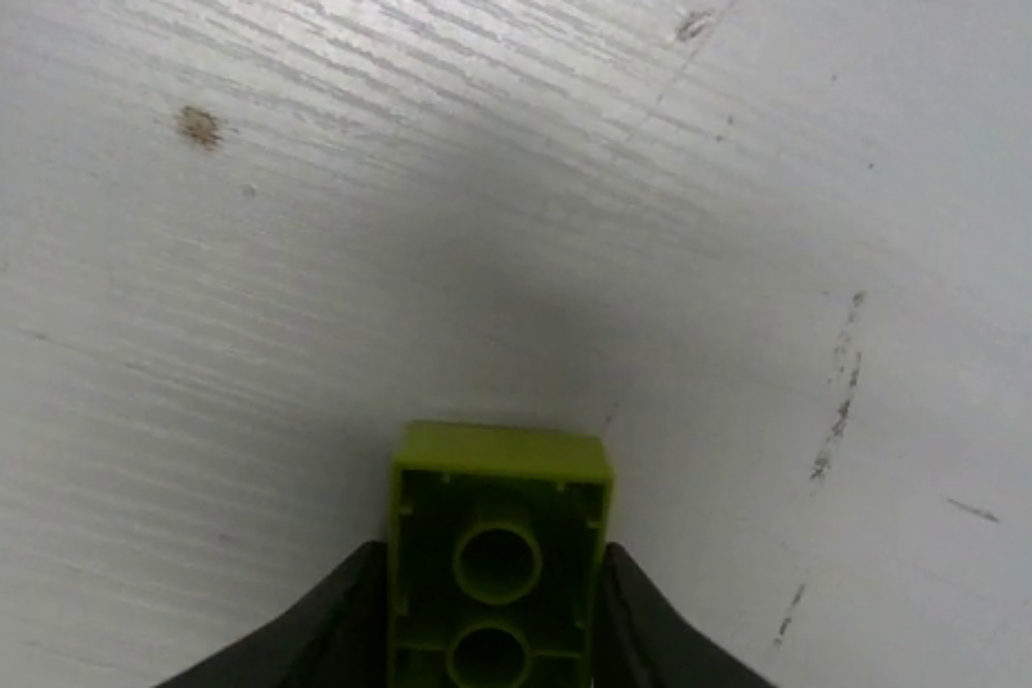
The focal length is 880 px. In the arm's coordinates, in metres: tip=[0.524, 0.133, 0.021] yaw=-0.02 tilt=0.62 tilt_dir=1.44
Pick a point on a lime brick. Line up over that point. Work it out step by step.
Lime brick: pixel (491, 632)
Where the gripper would land: (494, 563)
Error right in the image ≈ -0.001 m
Error up in the image ≈ -0.007 m
Image right, in the arm's axes = (cos(yaw), sin(yaw)) = (cos(-0.02), sin(-0.02)) = (1.000, -0.020)
Image up, in the arm's axes = (-sin(yaw), cos(yaw)) = (0.020, 1.000)
Move = error right × image right + error up × image up = -0.001 × (1.000, -0.020) + (-0.007) × (0.020, 1.000) = (-0.001, -0.007) m
Target = tip + move = (0.524, 0.133) + (-0.001, -0.007) = (0.523, 0.126) m
Length of the move = √((-0.001)² + (-0.007)²) = 0.007 m
Already lined up (within 0.02 m)? 0.007 < 0.02, so yes
